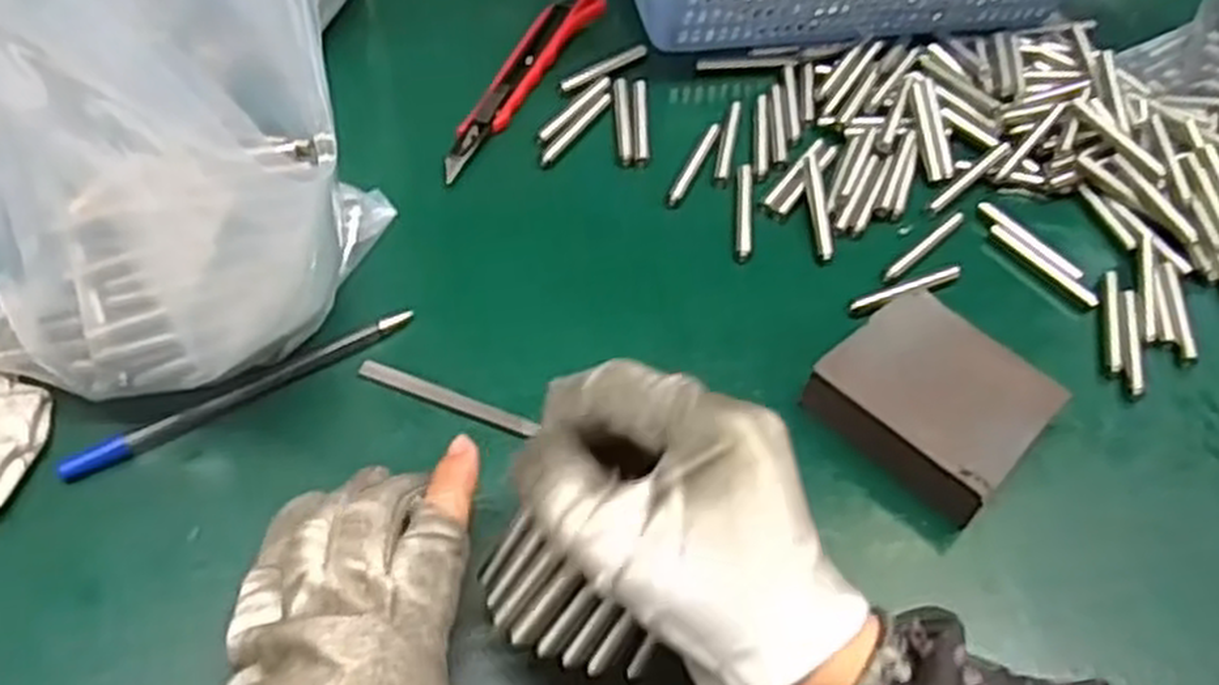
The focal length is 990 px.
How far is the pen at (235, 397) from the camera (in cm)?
38.9
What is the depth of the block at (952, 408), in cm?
39.8
